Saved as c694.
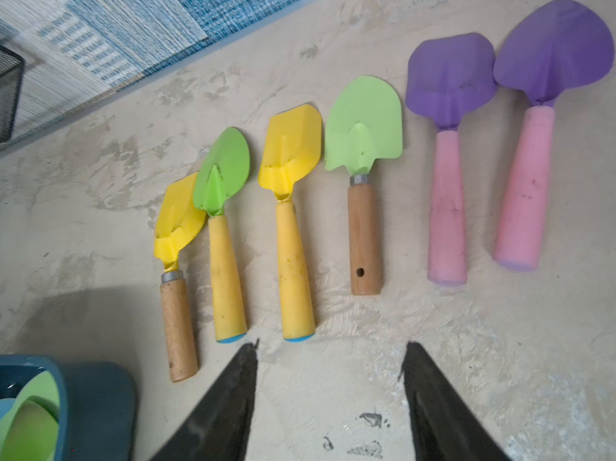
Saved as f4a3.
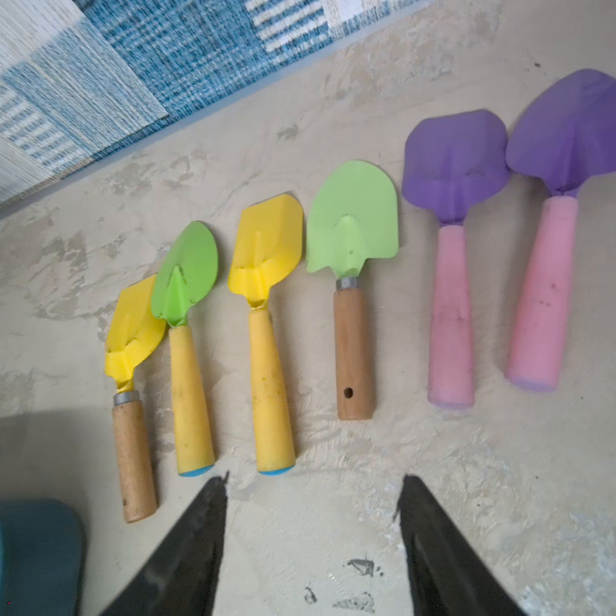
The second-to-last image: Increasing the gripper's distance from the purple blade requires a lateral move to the left.
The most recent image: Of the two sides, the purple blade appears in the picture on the right.
